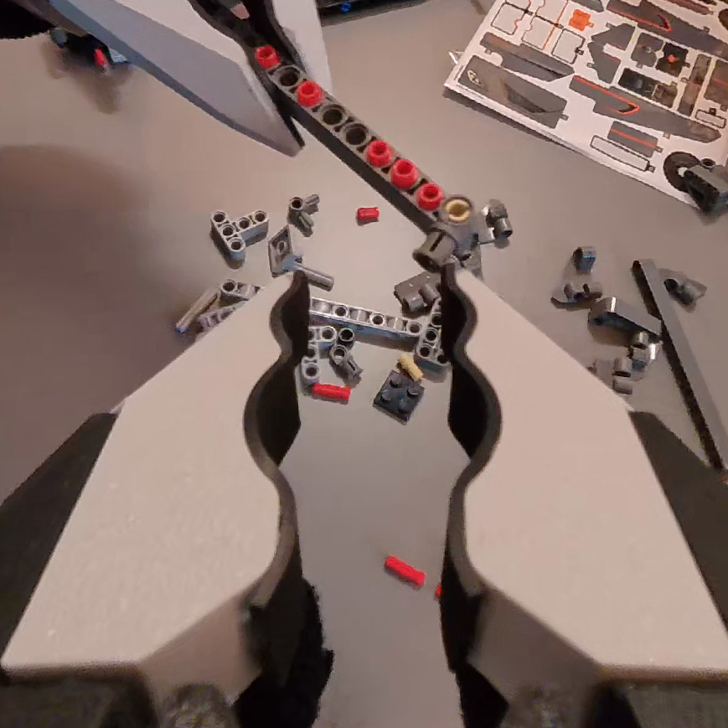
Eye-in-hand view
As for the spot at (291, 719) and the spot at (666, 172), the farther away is the spot at (666, 172).
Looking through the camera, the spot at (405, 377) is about 28.3 centimeters away.
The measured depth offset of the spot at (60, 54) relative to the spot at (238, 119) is 16.8 centimeters.
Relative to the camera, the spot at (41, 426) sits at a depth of 26.0 centimeters.
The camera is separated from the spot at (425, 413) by 28.0 centimeters.
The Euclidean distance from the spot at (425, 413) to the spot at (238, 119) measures 15.3 centimeters.
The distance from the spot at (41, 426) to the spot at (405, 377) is 14.3 centimeters.
